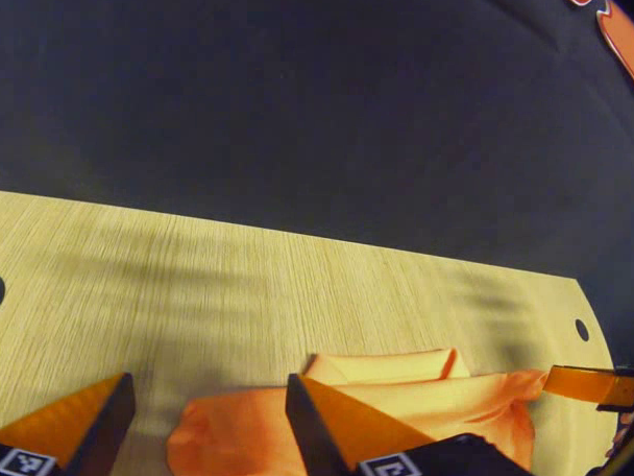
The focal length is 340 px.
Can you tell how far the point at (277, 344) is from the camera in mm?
about 245mm
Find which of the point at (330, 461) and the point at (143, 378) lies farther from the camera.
the point at (143, 378)
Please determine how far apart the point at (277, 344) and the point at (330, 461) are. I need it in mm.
about 163mm
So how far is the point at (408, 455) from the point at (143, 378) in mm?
about 183mm
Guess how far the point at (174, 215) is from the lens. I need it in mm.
about 309mm
